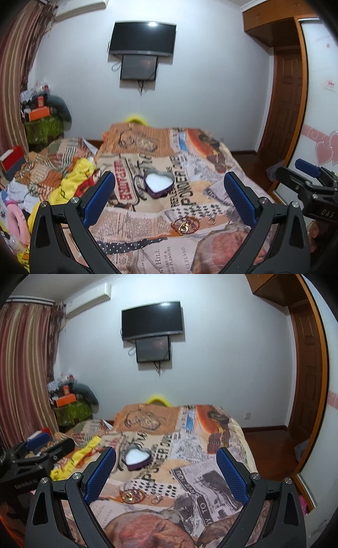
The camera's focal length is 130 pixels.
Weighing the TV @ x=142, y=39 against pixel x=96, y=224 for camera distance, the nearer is pixel x=96, y=224.
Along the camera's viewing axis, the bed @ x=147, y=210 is 30.9cm out.
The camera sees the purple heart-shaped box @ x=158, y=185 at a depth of 38.7cm.
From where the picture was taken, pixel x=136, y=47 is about 116.0cm away.
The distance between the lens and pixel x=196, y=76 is 146.3cm.
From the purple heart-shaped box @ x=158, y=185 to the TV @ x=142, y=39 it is 147.6cm.
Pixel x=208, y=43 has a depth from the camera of 131.6cm.
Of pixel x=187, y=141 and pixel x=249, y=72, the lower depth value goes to pixel x=187, y=141.
